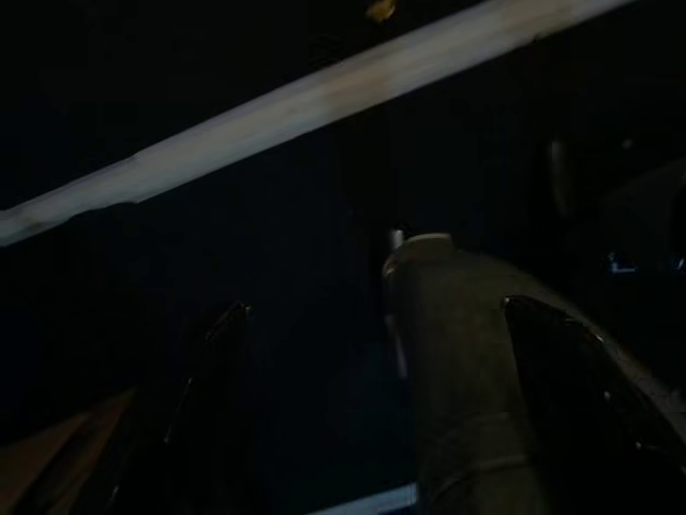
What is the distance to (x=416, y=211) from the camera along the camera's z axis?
0.619 m

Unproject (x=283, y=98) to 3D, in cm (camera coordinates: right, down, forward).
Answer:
(-8.2, -20.6, 56.7)

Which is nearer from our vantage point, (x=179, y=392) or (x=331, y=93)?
(x=179, y=392)

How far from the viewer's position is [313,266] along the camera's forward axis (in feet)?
2.095

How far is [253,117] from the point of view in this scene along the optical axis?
573 millimetres

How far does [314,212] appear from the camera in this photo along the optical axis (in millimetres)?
617

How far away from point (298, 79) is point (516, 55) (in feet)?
0.942

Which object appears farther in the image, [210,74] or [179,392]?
[210,74]

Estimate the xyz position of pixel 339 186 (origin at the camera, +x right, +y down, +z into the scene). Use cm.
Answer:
(-1.0, -9.8, 60.7)

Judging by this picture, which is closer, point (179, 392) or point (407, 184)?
point (179, 392)

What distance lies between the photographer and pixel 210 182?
589 mm

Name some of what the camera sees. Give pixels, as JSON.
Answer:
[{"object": "yellow scrap", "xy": [377, 10]}]

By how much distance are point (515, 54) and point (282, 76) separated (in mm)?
306

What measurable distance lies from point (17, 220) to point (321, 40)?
0.466 m

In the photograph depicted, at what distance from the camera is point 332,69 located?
560 mm

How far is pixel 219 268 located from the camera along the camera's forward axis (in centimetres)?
62.5

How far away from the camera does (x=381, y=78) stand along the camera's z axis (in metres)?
0.572

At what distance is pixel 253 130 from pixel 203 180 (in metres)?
0.096
